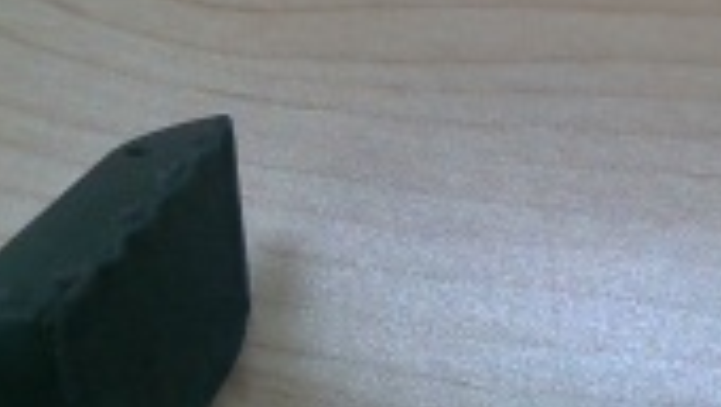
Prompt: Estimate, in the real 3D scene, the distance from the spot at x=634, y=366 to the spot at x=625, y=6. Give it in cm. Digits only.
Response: 4.8

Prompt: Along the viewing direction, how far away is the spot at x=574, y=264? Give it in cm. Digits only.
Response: 10.6

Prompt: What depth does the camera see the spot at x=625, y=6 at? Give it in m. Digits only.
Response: 0.118

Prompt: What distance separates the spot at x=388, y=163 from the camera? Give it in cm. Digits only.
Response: 11.5

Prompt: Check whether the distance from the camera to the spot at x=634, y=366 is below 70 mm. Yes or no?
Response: no

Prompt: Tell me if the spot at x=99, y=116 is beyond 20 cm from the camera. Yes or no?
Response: no

